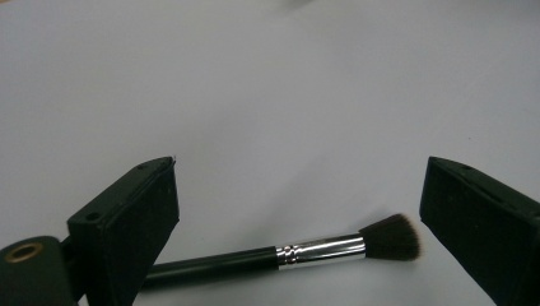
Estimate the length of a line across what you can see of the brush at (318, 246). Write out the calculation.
True size ≈ 13.6 cm
Edges: (167, 262), (416, 236)
Size in the image = √((416 - 167)² + (262 - 236)²) = 250 px
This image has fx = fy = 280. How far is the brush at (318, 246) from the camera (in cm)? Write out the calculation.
Distance = focal length · true size / size in the image = 280 · 13.6 / 250 = 15.2 cm
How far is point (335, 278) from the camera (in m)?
0.14
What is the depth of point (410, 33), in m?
0.28
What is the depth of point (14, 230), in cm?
15.6
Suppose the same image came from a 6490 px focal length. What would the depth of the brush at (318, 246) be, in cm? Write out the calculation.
Distance = focal length · true size / size in the image = 6490 · 13.6 / 250 = 353.1 cm
